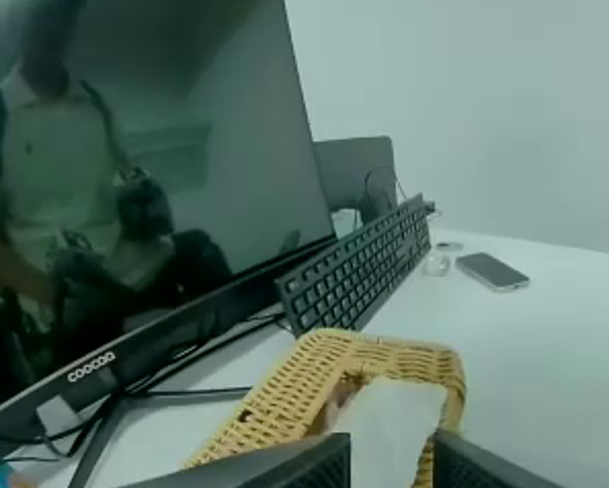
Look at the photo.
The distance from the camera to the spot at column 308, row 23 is 37.2 in.
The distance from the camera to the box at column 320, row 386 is 7.3 in.
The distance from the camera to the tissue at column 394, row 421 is 4.9 in.
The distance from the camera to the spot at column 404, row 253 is 20.8 in.
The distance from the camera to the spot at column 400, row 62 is 28.8 in.
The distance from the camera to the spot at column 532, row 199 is 22.1 in.
